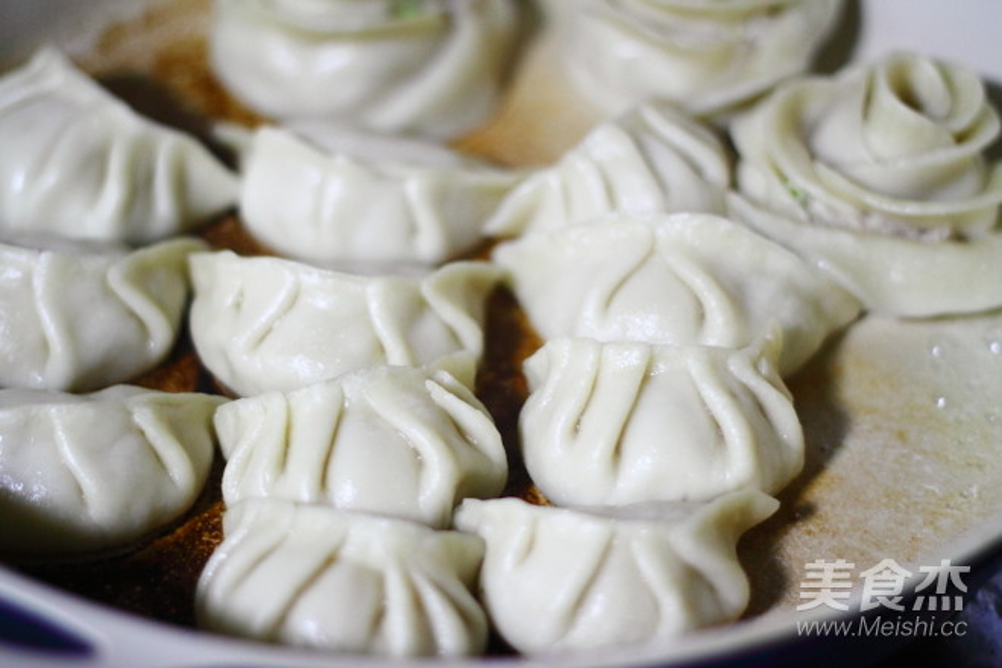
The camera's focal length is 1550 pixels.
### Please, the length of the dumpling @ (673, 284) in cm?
8.2 centimetres

